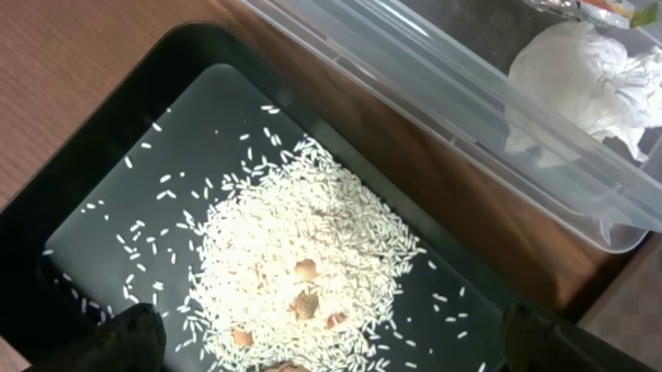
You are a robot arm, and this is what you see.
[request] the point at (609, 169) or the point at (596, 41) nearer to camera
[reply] The point at (609, 169)
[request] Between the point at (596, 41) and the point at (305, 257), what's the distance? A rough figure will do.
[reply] 192 mm
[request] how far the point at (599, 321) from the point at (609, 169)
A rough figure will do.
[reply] 145 mm
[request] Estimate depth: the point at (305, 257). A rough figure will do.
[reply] 239 mm
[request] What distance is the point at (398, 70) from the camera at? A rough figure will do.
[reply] 217 mm
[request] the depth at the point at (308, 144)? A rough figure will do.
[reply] 243 mm
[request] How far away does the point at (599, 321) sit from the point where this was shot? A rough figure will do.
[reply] 247 mm
